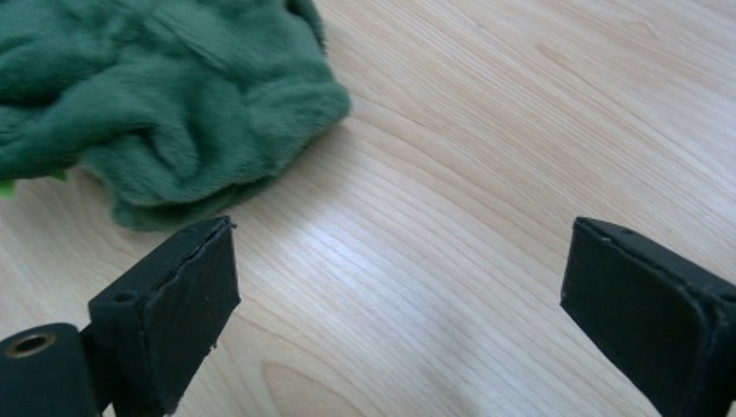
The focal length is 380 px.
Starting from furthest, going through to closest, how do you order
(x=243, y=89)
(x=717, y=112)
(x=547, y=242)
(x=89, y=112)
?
(x=717, y=112) > (x=547, y=242) > (x=243, y=89) > (x=89, y=112)

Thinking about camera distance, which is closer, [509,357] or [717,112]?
[509,357]

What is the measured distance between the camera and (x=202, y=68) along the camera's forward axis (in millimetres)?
140

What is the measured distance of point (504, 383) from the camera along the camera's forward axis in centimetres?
14.2

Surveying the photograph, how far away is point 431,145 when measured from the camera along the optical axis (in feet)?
0.617

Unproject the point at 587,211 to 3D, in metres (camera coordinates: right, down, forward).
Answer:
(0.104, 0.001, 0.176)

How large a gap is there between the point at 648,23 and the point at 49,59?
31.1 centimetres

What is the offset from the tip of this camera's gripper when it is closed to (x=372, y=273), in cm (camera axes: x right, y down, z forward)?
(-0.7, 1.9, 4.6)

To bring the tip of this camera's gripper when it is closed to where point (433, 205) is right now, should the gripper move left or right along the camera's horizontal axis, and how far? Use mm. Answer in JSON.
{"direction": "right", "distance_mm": 22}

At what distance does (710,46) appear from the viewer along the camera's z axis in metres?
0.225

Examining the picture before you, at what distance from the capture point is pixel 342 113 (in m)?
0.156

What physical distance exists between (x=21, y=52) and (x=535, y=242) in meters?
0.213

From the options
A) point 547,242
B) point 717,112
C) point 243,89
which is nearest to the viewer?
point 243,89

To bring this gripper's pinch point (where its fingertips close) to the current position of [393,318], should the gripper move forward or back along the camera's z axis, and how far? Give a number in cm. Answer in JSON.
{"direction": "forward", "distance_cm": 3.9}

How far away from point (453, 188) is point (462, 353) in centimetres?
7.3

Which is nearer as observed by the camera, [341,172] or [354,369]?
[354,369]

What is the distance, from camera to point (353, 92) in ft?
0.658

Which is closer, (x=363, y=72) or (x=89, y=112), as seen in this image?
(x=89, y=112)

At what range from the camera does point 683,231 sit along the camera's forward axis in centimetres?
17.4

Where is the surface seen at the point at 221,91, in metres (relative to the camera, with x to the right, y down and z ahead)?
(-0.054, -0.044, 0.140)

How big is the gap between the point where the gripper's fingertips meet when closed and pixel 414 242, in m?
0.055

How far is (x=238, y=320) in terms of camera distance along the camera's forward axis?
0.148m

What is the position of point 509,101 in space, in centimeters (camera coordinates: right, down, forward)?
(7.7, -5.8, 20.2)

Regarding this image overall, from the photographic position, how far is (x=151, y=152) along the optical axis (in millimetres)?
128

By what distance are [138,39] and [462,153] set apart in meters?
0.148

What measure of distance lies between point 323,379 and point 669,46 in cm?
26.9

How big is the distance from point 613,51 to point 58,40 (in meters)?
0.275
